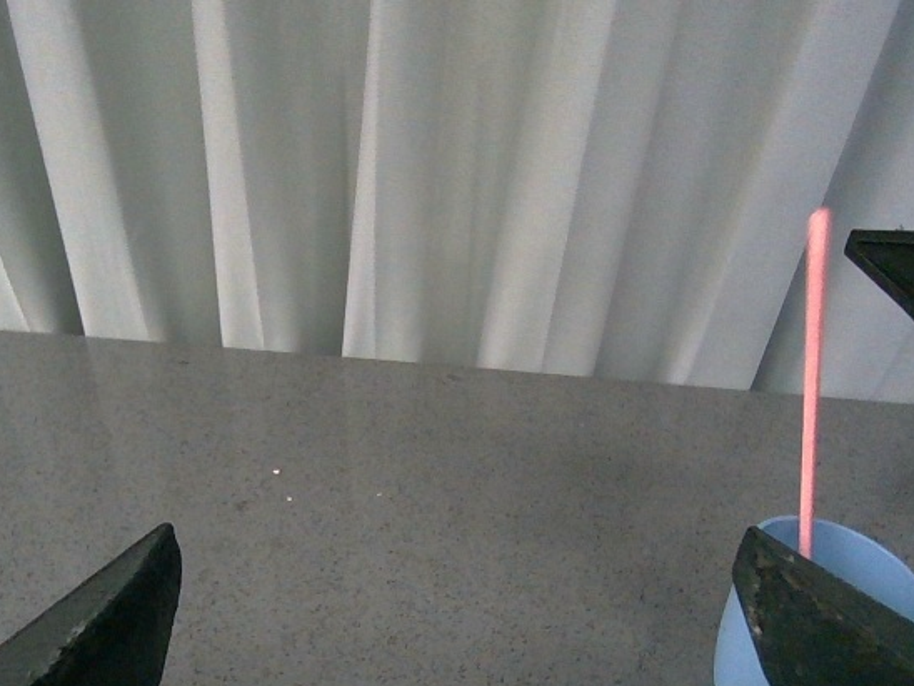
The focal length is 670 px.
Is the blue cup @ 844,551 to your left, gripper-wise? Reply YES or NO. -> NO
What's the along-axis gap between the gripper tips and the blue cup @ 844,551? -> 180 millimeters
